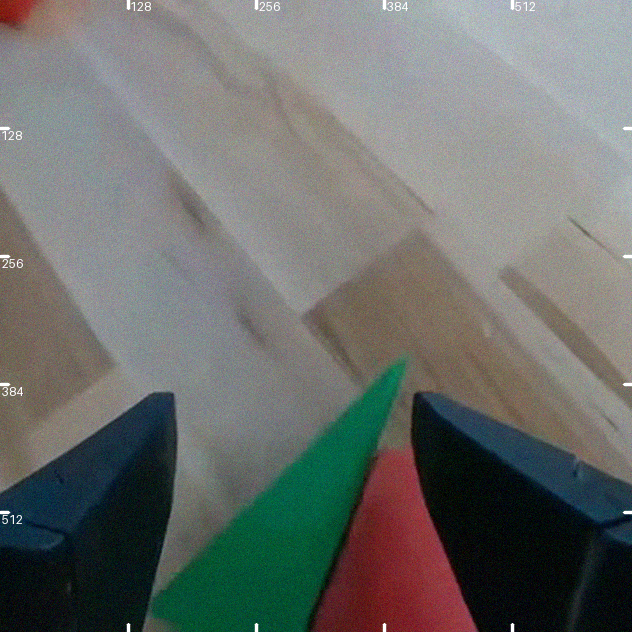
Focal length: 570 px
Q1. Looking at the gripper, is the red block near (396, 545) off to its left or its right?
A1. Right, that's it.

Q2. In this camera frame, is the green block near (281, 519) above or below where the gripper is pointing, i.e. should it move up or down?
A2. Go down.

